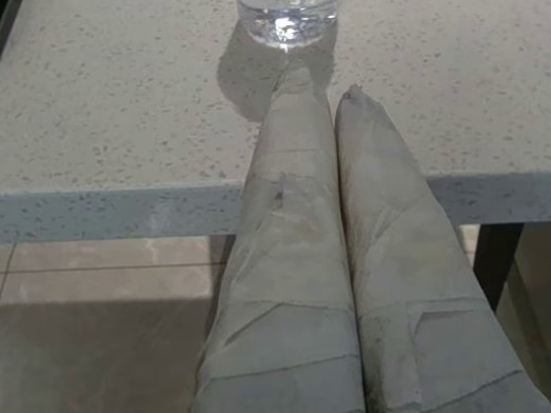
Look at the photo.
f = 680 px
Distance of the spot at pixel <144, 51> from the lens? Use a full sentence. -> The distance from the camera to the spot at pixel <144, 51> is 0.38 metres.
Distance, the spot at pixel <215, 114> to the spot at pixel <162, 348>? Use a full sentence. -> A string stretched from the spot at pixel <215, 114> to the spot at pixel <162, 348> would measure 0.99 metres.
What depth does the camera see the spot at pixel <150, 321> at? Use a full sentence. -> The distance from the camera to the spot at pixel <150, 321> is 1.31 metres.
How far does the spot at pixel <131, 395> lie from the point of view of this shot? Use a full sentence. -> The camera sees the spot at pixel <131, 395> at a depth of 1.21 metres.
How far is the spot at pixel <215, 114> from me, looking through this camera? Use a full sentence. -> The spot at pixel <215, 114> appears at a camera distance of 0.34 metres.
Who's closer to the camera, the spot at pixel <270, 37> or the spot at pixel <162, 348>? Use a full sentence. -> Comparing how far the spot at pixel <270, 37> and the spot at pixel <162, 348> are from the camera, the nearer is the spot at pixel <270, 37>.
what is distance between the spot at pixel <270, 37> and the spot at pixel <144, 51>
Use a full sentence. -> A straight line from the spot at pixel <270, 37> to the spot at pixel <144, 51> would be 0.07 metres long.
